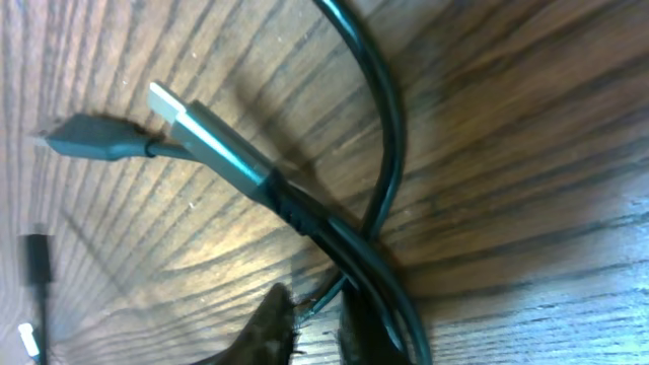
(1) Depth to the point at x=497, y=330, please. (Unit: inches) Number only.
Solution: 3.1
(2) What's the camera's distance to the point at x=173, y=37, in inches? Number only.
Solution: 3.4
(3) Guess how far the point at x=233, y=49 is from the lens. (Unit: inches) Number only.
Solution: 3.1
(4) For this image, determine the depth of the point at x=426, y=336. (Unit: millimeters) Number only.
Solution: 89
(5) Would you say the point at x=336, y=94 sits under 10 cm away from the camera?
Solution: yes
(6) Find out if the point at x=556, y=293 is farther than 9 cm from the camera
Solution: no
